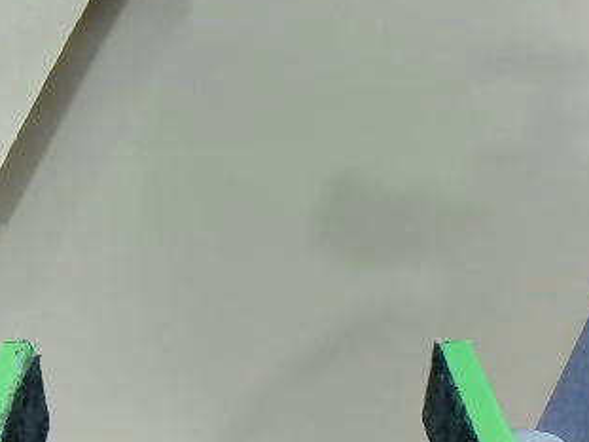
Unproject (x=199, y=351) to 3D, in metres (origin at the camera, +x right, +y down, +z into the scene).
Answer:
(-0.052, 0.072, 0.373)

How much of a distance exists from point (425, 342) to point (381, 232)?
2.72 inches

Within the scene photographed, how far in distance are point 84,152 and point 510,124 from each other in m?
0.251

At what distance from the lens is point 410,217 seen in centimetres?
39.1

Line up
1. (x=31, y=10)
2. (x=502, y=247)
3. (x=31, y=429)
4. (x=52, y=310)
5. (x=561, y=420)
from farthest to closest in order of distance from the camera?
(x=561, y=420), (x=502, y=247), (x=52, y=310), (x=31, y=10), (x=31, y=429)

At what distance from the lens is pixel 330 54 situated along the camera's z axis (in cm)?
38.8

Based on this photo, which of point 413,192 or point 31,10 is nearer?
point 31,10

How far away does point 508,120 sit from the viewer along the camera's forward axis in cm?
40.2

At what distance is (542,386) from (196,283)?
22.0 cm

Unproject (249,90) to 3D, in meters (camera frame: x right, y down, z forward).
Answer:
(-0.026, -0.073, 0.381)

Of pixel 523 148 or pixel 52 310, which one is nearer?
pixel 52 310

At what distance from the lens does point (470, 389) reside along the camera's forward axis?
0.395 feet

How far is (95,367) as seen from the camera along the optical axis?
36.5 centimetres

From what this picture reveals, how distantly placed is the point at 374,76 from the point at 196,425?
0.732ft

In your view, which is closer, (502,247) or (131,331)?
(131,331)

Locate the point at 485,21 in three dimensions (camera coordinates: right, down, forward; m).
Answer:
(0.119, -0.122, 0.402)

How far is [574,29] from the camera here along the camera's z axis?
411mm

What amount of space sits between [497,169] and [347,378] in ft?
0.496

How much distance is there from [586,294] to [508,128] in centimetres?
11.6

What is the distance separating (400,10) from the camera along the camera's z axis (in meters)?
0.394

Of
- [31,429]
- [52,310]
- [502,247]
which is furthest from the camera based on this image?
[502,247]

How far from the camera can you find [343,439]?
1.254 ft

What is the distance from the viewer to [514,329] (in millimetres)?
398
